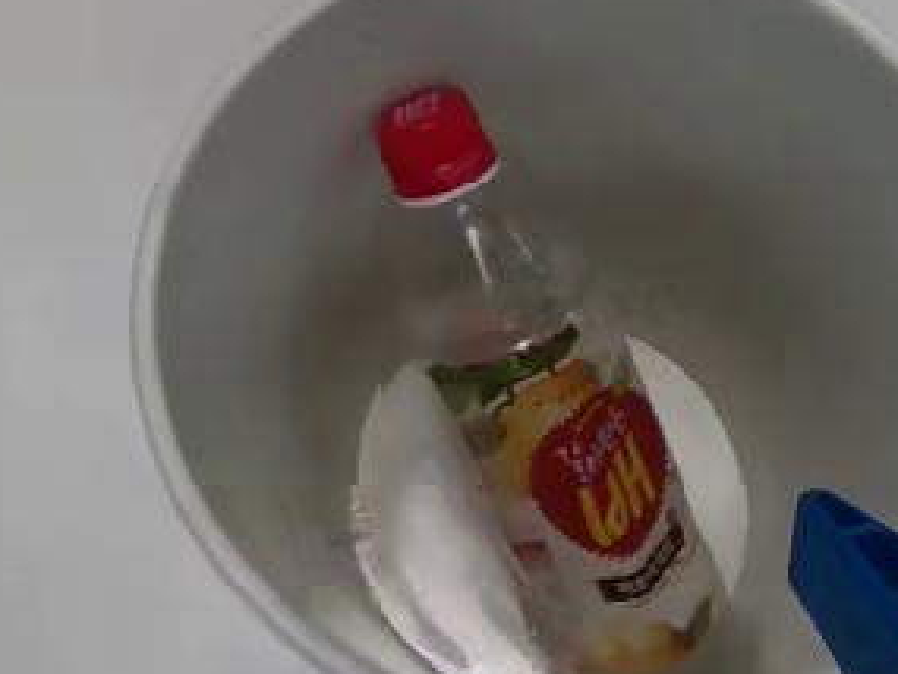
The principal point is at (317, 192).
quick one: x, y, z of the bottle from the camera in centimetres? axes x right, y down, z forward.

(8.6, 10.3, 37.7)

